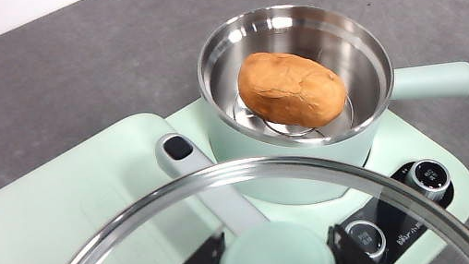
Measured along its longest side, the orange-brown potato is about 0.089 meters.
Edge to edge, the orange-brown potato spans 0.056 meters.
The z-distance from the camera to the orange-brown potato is 0.327 meters.
